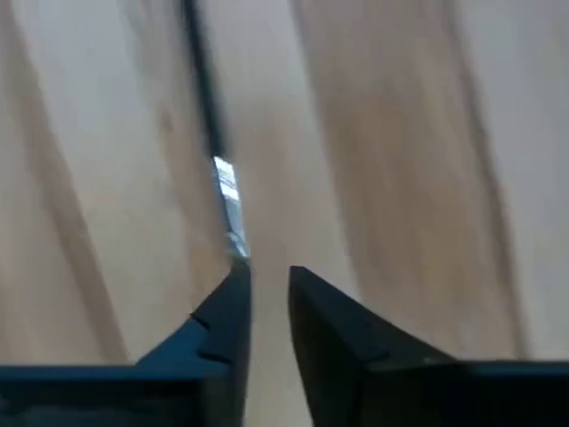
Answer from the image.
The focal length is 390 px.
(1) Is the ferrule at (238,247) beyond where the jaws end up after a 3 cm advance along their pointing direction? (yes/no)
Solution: No.
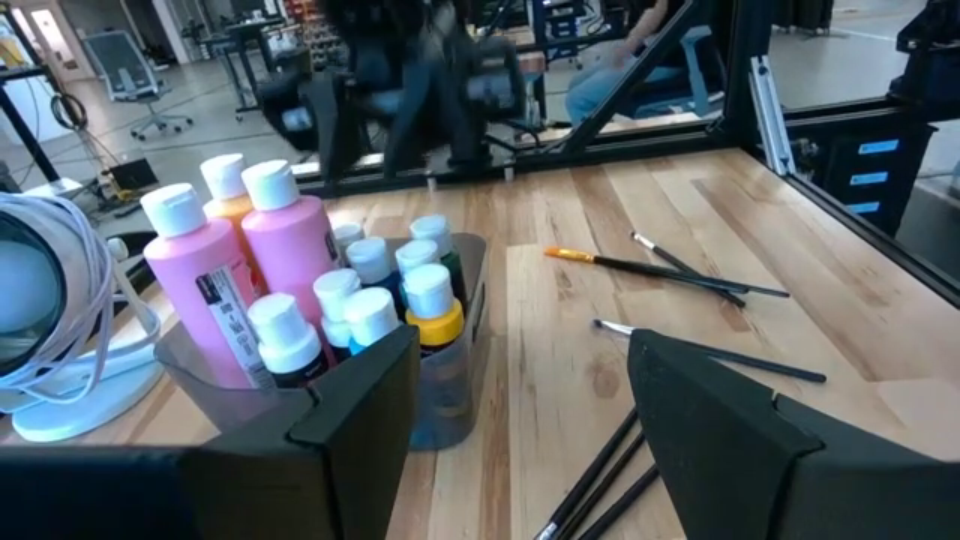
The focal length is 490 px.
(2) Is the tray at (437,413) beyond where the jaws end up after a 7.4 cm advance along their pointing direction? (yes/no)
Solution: Yes.
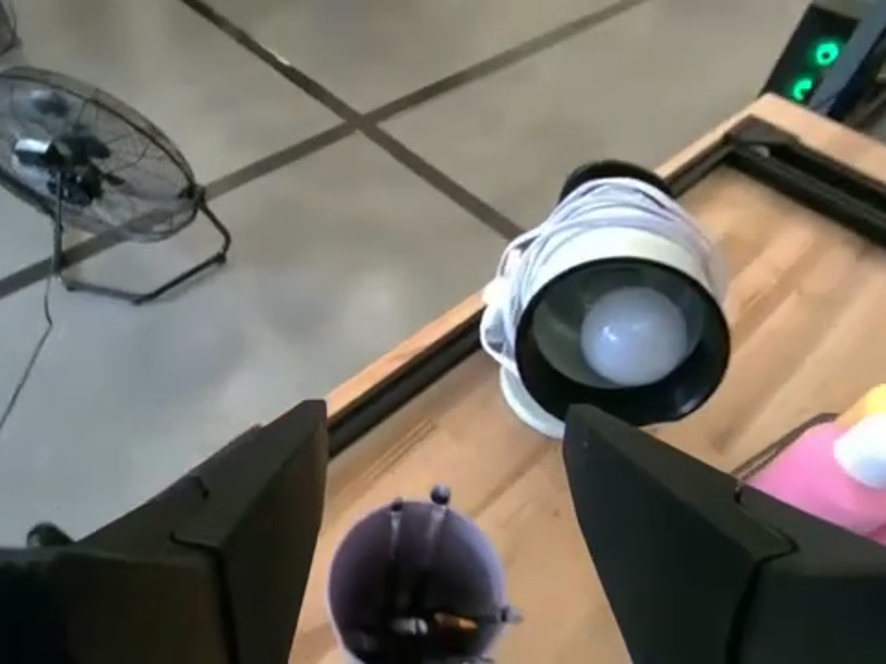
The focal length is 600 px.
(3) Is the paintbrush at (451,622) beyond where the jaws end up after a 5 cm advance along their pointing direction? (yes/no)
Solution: Yes.
